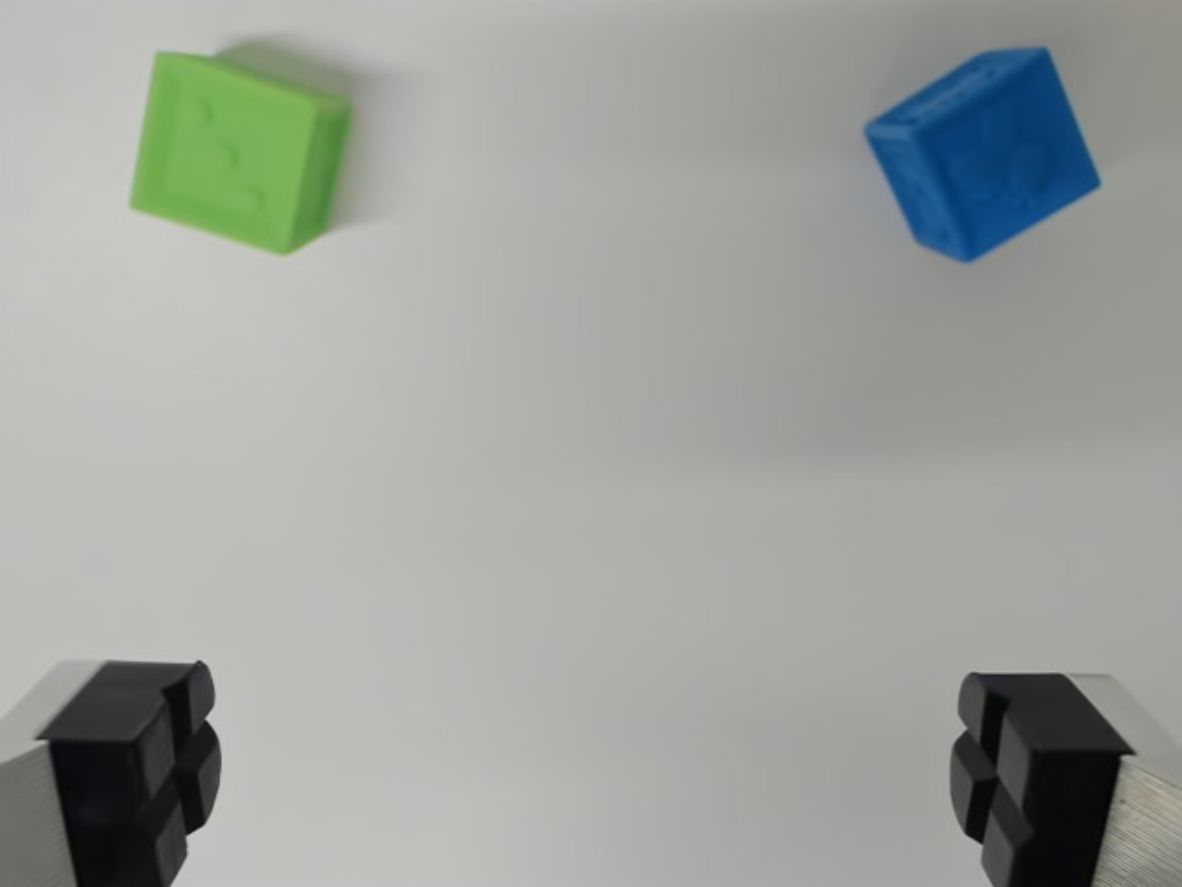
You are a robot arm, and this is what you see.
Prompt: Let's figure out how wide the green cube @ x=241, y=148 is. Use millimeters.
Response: Roughly 70 mm

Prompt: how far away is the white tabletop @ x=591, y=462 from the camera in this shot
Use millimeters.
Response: Roughly 419 mm

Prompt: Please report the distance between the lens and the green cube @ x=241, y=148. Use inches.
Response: Roughly 12.8 in

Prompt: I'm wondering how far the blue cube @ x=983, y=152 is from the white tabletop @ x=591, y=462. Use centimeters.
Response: Roughly 19.8 cm

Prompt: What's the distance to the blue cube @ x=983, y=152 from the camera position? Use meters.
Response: Roughly 0.335 m

